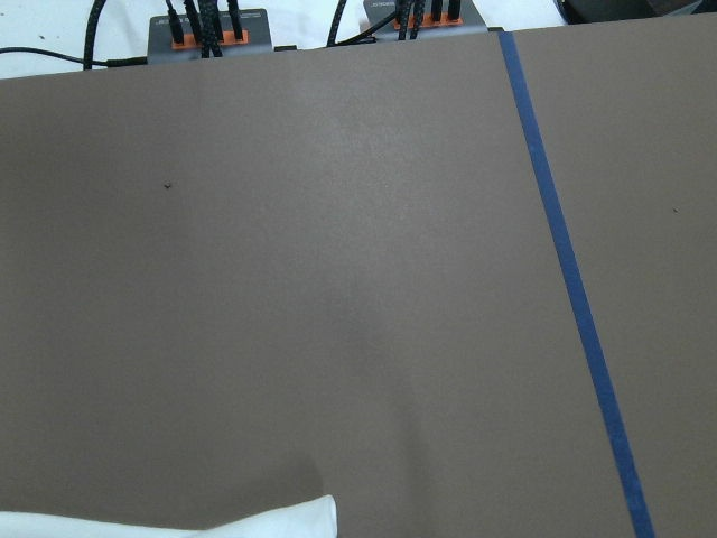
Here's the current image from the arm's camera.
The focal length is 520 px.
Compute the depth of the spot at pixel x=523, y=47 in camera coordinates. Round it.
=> From the look of it, the spot at pixel x=523, y=47 is 34 cm from the camera.
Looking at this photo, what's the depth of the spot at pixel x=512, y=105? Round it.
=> The camera sees the spot at pixel x=512, y=105 at a depth of 32 cm.
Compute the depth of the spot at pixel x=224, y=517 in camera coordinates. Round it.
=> The depth of the spot at pixel x=224, y=517 is 24 cm.
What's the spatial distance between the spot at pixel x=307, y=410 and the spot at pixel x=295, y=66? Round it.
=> Measured in 3D, the distance from the spot at pixel x=307, y=410 to the spot at pixel x=295, y=66 is 20 cm.
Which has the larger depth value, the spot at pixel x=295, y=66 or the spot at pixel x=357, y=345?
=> Between the spot at pixel x=295, y=66 and the spot at pixel x=357, y=345, the more distant from the lens is the spot at pixel x=295, y=66.
